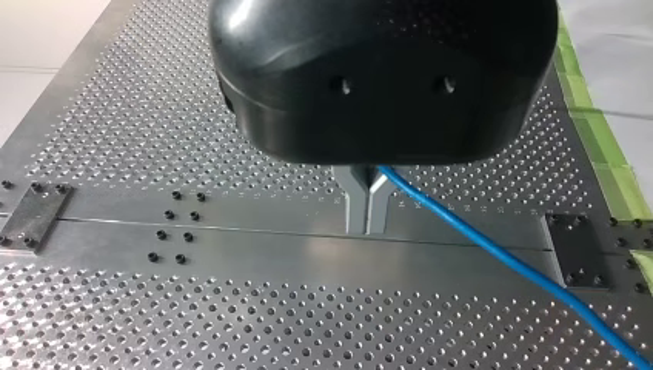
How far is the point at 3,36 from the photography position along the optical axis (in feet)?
3.056

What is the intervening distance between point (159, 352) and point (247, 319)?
8.6cm

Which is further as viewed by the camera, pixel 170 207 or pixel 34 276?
pixel 170 207

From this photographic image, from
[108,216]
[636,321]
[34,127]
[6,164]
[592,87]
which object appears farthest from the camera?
[592,87]

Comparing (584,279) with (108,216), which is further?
(108,216)

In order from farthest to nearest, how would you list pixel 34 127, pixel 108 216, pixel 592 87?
pixel 592 87
pixel 34 127
pixel 108 216

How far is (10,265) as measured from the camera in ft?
1.660

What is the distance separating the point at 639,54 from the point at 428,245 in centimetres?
59.4

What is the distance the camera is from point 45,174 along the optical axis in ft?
1.948

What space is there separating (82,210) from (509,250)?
0.500 metres

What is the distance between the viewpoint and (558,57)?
790 mm

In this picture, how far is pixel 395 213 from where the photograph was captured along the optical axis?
22.28 inches

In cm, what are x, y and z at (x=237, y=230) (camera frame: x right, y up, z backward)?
(-10.9, -3.6, -54.4)

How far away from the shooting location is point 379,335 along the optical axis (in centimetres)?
46.5

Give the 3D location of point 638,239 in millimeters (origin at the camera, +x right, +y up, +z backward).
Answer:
(357, -47, -547)

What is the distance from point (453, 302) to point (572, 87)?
0.452 metres

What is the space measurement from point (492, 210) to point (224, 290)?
329mm

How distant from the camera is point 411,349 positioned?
45.6 centimetres

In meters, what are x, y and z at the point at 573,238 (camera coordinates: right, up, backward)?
(0.279, -0.044, -0.542)

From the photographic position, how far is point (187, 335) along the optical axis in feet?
1.508

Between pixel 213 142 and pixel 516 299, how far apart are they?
42.6cm

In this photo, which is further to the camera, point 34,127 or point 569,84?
point 569,84

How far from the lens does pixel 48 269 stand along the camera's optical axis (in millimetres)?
505
